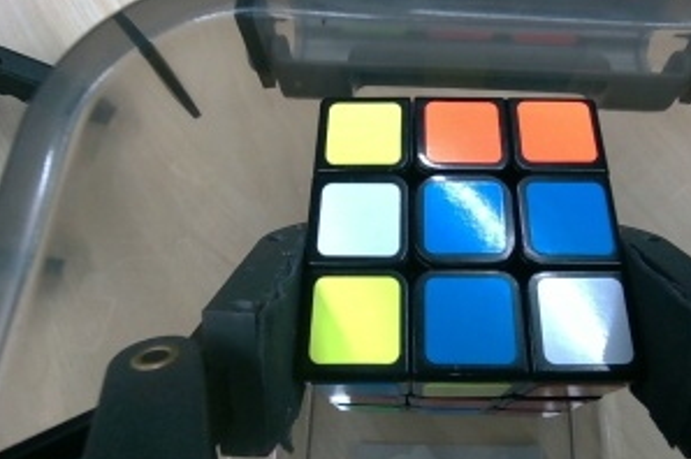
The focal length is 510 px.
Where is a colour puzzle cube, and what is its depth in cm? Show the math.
Location: (464, 321)
Edges: (306, 252), (619, 258)
Span in the image = sqrt((619 - 306)^2 + (258 - 252)^2) = 313 px
Physical span ≈ 5.6 cm
Distance from the camera = focal length * physical span / span in the image = 510 * 5.6 / 313 = 9.1 cm
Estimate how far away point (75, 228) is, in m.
0.089
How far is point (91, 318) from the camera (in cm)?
9.6
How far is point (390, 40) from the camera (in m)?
0.104
